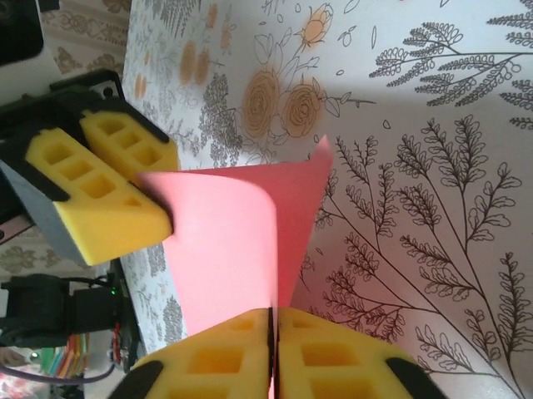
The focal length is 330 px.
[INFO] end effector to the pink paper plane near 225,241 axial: 1 inch
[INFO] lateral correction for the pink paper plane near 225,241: left
